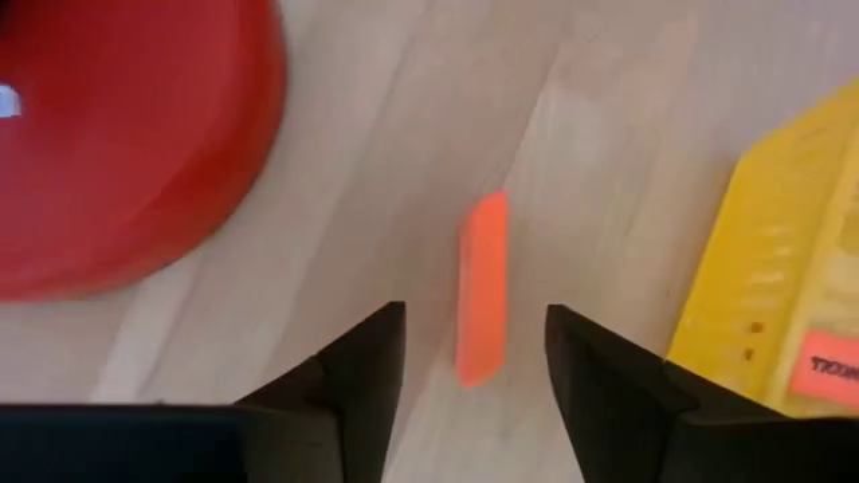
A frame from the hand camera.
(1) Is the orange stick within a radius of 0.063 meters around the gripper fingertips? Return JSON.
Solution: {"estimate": true}
